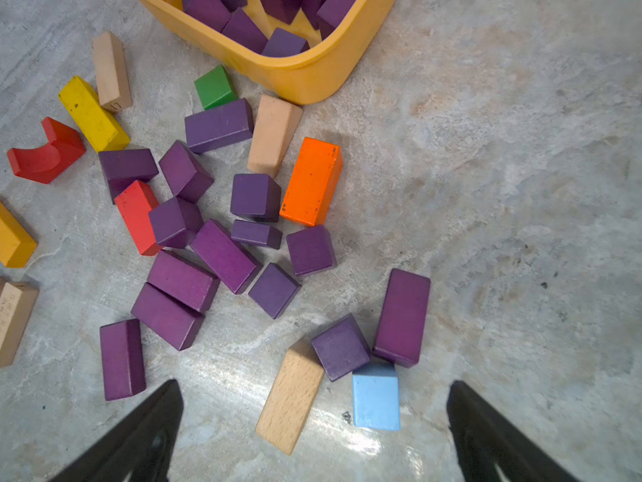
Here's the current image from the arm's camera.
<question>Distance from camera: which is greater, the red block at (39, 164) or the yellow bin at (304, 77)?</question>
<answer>The red block</answer>
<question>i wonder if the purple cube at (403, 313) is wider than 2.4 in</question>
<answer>No</answer>
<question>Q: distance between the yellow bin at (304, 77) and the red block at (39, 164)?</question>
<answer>0.295 m</answer>
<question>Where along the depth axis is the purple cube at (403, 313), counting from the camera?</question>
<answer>0.205 m</answer>
